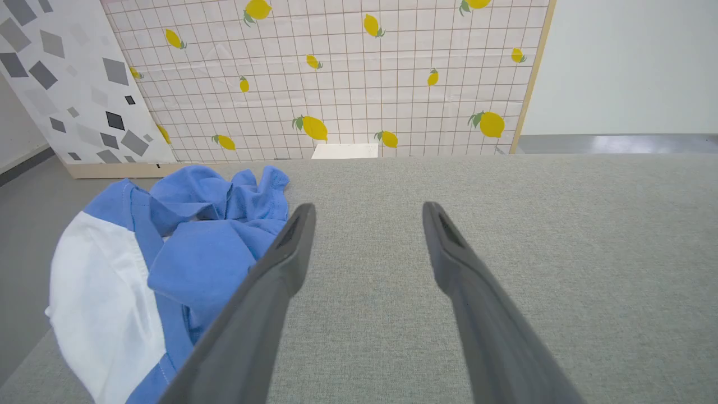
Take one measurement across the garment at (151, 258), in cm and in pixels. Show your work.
Physical size: about 19.9 cm
Endpoints: (72, 368), (214, 172)
Apparent size = sqrt((214 - 72)^2 + (368 - 172)^2) = 242 px
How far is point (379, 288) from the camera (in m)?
0.248
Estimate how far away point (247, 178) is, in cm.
35.5
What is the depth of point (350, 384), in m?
0.193
